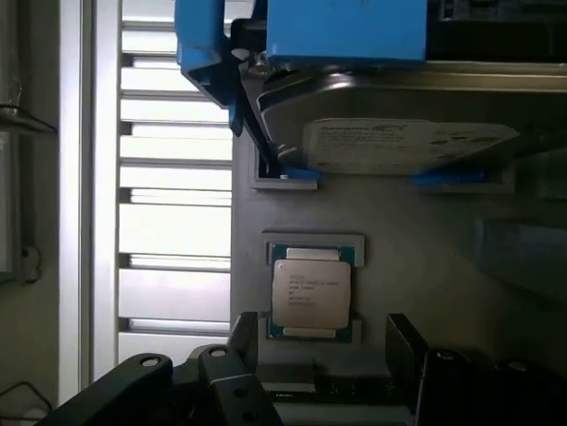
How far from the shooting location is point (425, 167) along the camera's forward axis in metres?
0.176

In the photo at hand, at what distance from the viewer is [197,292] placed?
0.225m

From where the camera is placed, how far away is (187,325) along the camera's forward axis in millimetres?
227

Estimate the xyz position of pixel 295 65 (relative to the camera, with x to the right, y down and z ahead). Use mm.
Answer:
(2, -25, 63)

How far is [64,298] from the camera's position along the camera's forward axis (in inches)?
8.92

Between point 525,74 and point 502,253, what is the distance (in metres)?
0.146

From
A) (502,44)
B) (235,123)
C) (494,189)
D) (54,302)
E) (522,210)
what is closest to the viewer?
(502,44)

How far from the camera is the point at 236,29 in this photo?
66mm

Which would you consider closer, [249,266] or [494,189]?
[494,189]

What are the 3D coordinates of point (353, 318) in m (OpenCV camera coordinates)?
(0.039, 0.059, 0.207)

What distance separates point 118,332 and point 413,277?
0.181m

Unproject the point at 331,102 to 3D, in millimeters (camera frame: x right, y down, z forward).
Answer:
(10, -24, 80)

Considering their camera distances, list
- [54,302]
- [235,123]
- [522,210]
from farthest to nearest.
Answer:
1. [54,302]
2. [522,210]
3. [235,123]

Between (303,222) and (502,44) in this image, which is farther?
(303,222)

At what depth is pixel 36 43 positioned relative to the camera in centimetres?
101.1

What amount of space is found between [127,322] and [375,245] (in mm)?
158

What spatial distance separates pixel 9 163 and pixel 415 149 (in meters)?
1.110

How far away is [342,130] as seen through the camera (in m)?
0.105

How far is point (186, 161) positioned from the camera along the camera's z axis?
224mm

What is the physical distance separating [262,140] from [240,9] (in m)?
0.128

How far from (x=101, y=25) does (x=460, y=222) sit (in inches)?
9.41

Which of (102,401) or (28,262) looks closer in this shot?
(102,401)

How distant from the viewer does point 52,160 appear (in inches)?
41.24
